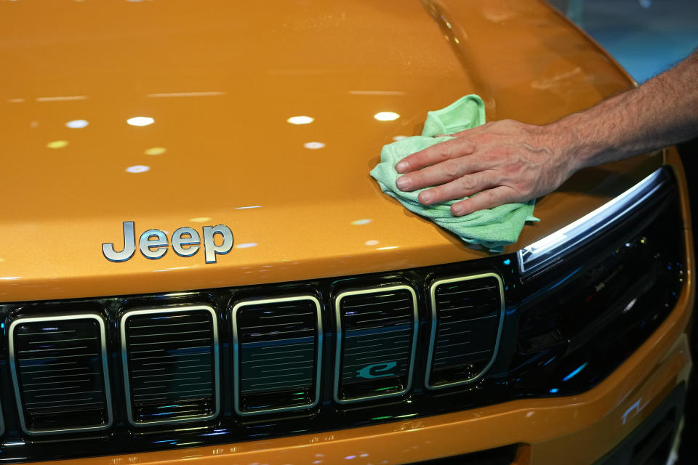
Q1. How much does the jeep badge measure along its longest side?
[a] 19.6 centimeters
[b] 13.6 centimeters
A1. b

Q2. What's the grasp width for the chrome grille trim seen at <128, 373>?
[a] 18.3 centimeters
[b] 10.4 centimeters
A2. b

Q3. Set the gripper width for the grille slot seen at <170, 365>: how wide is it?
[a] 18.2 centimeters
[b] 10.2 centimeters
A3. b

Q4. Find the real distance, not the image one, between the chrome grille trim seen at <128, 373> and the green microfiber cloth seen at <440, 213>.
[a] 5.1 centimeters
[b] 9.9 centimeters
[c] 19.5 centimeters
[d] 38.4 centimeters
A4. d

